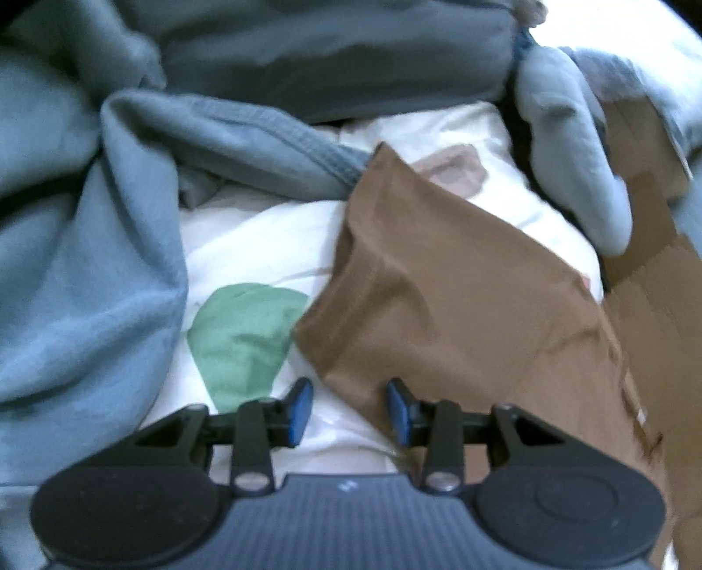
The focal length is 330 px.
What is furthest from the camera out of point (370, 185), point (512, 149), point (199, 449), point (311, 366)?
point (512, 149)

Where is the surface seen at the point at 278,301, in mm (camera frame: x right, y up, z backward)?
(-33, 4, -158)

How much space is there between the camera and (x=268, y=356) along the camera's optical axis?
14.5 centimetres

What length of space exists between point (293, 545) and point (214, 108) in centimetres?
21.4

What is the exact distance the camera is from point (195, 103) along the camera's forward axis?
6.27 inches

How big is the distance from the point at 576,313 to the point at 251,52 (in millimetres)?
336

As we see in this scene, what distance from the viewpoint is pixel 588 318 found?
0.788ft

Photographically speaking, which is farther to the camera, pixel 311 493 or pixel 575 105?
pixel 575 105

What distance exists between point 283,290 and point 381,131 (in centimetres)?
20.2

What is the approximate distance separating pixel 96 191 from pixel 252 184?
10.1cm

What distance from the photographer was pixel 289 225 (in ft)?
0.620

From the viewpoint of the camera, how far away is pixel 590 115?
226 mm

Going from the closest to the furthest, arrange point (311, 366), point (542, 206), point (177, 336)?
point (177, 336), point (311, 366), point (542, 206)

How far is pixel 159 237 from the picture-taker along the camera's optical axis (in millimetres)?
124

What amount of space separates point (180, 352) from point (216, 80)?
198 millimetres

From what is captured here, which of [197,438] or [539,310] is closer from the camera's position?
[197,438]

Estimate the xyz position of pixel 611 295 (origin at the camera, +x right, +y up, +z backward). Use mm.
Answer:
(475, 23, -433)

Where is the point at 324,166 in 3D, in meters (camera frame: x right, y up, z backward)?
(-0.014, 0.090, -0.190)

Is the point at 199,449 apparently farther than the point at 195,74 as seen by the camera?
No

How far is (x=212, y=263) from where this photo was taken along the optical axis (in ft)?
0.505

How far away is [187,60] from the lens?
16.0 cm

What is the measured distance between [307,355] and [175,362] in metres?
0.061

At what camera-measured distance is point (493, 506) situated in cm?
4.4
